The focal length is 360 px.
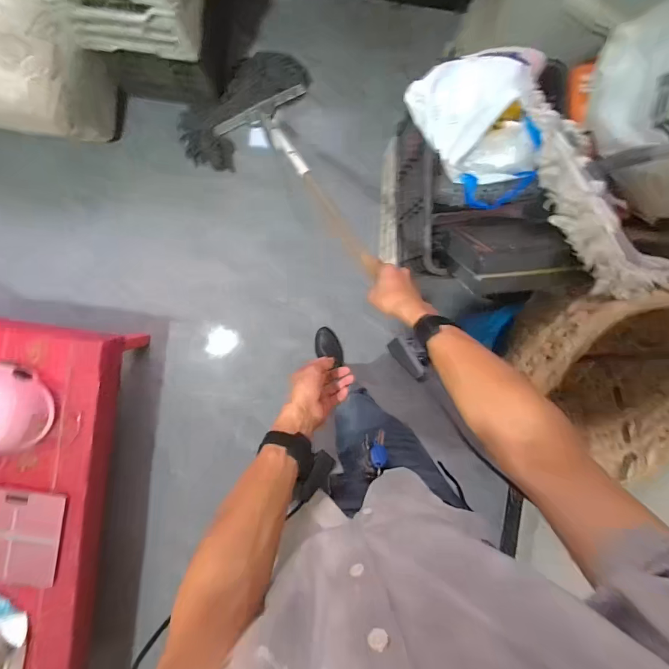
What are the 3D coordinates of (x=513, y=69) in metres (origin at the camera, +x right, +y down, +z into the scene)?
(0.346, -0.519, 0.691)

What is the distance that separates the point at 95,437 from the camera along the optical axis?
1.068 meters

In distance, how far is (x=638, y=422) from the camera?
1.008 metres

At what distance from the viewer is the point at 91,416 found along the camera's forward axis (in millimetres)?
1047

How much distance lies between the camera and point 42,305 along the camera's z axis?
1.490 meters

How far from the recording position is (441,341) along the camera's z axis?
48.2 centimetres

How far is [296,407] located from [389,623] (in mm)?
312

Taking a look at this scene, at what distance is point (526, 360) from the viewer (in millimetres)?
897

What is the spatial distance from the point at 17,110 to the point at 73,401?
904 millimetres

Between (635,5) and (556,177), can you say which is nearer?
(556,177)

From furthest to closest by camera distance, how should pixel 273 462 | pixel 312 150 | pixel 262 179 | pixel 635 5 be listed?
pixel 312 150 > pixel 262 179 > pixel 635 5 > pixel 273 462

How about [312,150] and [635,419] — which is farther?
[312,150]

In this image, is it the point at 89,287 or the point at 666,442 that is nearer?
the point at 666,442

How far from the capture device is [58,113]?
107.6 cm

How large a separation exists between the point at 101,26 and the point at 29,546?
1498 mm

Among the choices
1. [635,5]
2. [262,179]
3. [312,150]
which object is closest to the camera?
[635,5]

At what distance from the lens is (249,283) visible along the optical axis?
5.050 feet

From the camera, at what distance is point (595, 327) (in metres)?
0.739

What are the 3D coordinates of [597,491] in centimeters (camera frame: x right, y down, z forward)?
(20.2, 11.9, 29.7)

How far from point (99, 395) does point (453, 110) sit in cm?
119.9

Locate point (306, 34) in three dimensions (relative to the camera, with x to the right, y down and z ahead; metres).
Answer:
(-0.117, -1.212, 1.377)

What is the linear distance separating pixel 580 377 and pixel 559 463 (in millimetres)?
1016

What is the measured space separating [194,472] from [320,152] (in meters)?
1.546
